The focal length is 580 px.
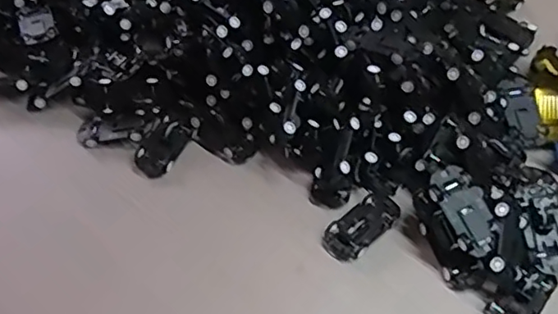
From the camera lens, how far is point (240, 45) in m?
0.481

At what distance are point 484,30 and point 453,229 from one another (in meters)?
0.254

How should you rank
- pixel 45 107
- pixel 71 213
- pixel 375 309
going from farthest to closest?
pixel 45 107
pixel 71 213
pixel 375 309

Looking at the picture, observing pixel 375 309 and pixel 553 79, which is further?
pixel 553 79

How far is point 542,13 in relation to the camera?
627mm

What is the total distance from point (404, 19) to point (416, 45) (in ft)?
0.114

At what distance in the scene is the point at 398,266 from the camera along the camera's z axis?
1.373ft

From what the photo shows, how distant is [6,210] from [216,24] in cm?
21.9

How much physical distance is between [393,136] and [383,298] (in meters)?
0.123

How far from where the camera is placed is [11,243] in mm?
436

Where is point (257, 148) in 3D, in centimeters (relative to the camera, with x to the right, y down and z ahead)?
(-1.8, -0.7, 48.5)

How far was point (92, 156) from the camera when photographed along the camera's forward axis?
1.539ft

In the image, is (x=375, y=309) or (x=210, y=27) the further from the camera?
(x=210, y=27)

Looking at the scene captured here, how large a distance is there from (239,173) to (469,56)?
0.718 feet

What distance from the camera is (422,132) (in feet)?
1.512

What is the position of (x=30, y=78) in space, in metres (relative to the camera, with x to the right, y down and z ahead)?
(-0.217, -0.069, 0.505)

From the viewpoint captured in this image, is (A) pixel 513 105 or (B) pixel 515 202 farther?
(A) pixel 513 105

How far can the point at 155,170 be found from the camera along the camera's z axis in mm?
461

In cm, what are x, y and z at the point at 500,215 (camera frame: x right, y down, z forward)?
(15.4, 4.0, 40.9)

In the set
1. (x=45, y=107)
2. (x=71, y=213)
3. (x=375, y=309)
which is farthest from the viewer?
(x=45, y=107)

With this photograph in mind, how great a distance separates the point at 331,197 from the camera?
0.453 meters

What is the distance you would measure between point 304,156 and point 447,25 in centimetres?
17.5

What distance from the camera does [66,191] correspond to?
457mm
